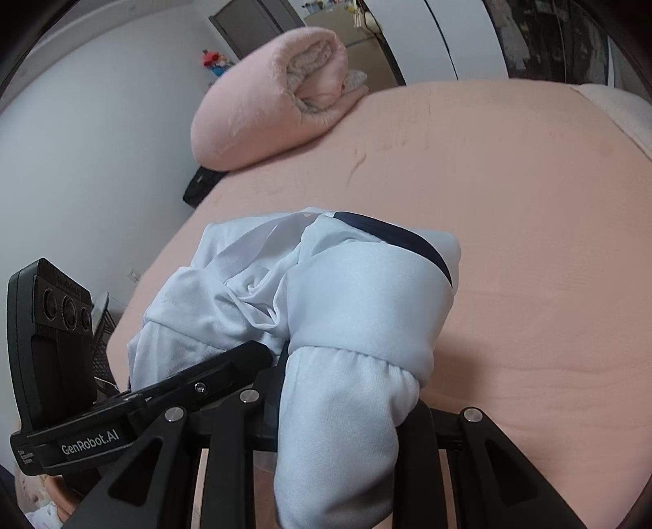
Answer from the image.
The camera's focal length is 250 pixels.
If I drew a straight line from the rolled pink blanket at (269, 98) to the spot at pixel (151, 198), how long would it be?
about 172.3 centimeters
What's the distance between the spot at pixel (113, 234) and the spot at pixel (362, 255)?
about 226.2 centimeters
Of the rolled pink blanket at (269, 98) and the spot at pixel (113, 234), is the latter farther from the camera?
yes
Looking at this photo, what's the depth of the spot at pixel (397, 110)?
about 64.7 centimeters
What's the distance from my viewpoint to the spot at pixel (419, 262)?
about 8.4 centimeters
How much farther from the camera is the spot at pixel (514, 173) than the spot at pixel (362, 255)?
about 20.8 centimeters
What's the distance to the spot at pixel (390, 353) from the camera position?
about 7.0 centimeters
What's the range from the camera to the spot at pixel (151, 198)?
about 170.4 centimeters
